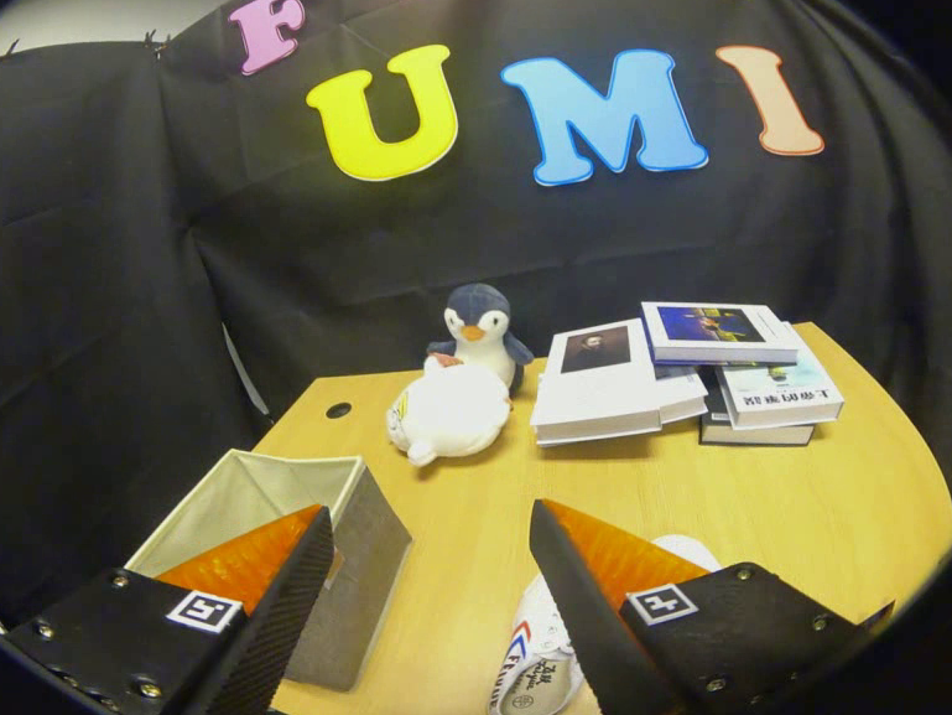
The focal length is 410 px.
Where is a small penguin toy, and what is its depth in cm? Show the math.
Pixel: (482, 343)
Edges: (444, 312), (533, 355)
Span in pixels = √((533 − 444)² + (355 − 312)²) = 99 px
True span ≈ 16.2 cm
Distance = focal length × true span ÷ span in pixels = 410 × 16.2 ÷ 99 = 67.1 cm
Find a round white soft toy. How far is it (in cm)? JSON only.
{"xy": [448, 412], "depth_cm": 54.2}
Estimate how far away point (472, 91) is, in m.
0.633
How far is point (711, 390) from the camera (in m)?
0.471
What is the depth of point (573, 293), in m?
0.796
